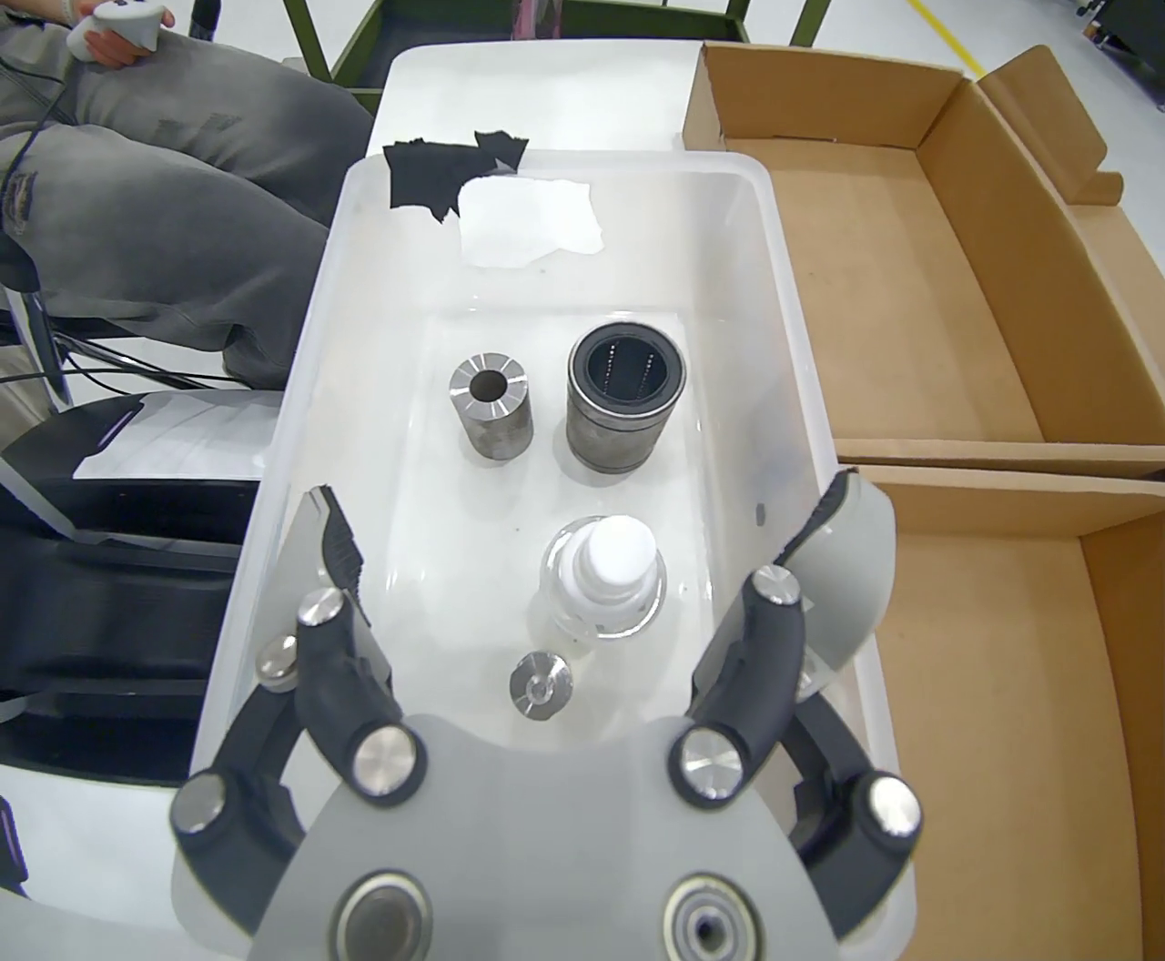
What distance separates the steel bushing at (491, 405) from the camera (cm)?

Approximately 20.8 cm.

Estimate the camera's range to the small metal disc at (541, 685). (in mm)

Approximately 165 mm.

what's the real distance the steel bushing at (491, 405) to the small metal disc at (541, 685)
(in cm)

Approximately 12.3 cm.

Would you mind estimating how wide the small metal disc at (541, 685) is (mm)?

Approximately 24 mm.

